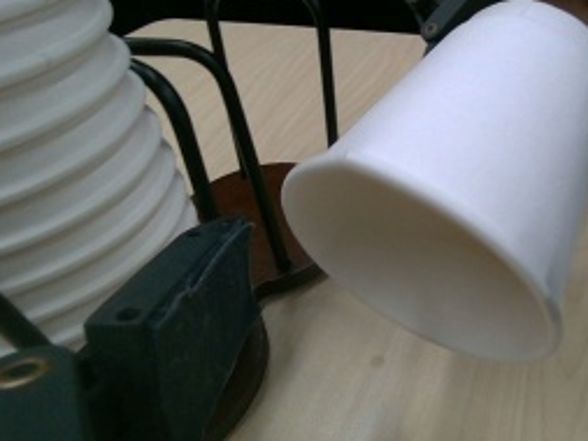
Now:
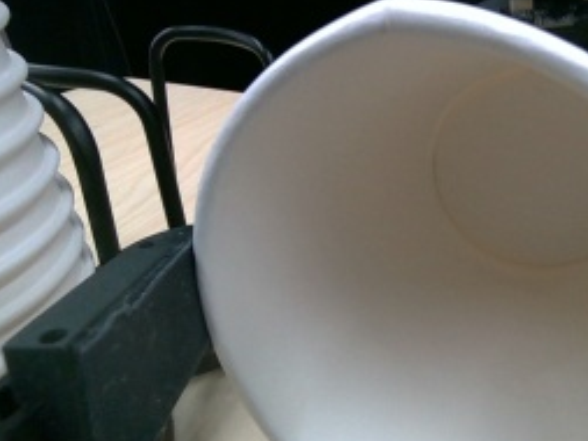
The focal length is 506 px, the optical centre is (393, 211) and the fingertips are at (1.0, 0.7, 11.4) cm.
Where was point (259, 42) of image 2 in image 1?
out of view
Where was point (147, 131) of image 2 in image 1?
[221, 87]
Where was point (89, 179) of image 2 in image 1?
[184, 139]
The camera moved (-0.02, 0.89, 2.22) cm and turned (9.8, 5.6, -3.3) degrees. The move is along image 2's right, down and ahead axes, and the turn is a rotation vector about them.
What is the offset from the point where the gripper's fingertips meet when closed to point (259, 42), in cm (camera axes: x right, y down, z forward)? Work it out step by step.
Match in image 1: out of view, so can't triangulate
Estimated depth ≈ 23.0 cm
Right of the camera = (x − centre x) × depth / focal length = (259 − 393) × 23.0 / 506 = -6.1 cm
Down from the camera = (y − centre y) × depth / focal length = (42 − 211) × 23.0 / 506 = -7.7 cm
Offset = (right, down, depth) − fingertips = (-6.1, -7.7, 23.0) − (1.0, 0.7, 11.4) = (-7.1, -8.4, 11.6) cm
Between the fingers? no
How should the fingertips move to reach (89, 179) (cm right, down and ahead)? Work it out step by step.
Match in image 1: (184, 139)
Lens distortion: small
Corrected for the turn = (184, 139) rotated by (-9.8, -5.6, 3.3) degrees = (129, 211)
Parallax in x = 129 − 89 = 40 px
Pixels from centre = 129 − 393 = -264 px
Depth = (focal length × move right − pixels from centre × move ahead) / parallax = (506 × (-0.02) − (-264) × 2.22) / 40 = (-10.12 − (-586.08)) / 40 = 575.96 / 40 = 14.4 cm
Right of the camera = (x − centre x) × depth / focal length = (89 − 393) × 14.4 / 506 = -8.7 cm
Down from the camera = (y − centre y) × depth / focal length = (179 − 211) × 14.4 / 506 = -0.9 cm
Offset = (right, down, depth) − fingertips = (-8.7, -0.9, 14.4) − (1.0, 0.7, 11.4) = (-9.7, -1.6, 3.0) cm
Between the fingers? no
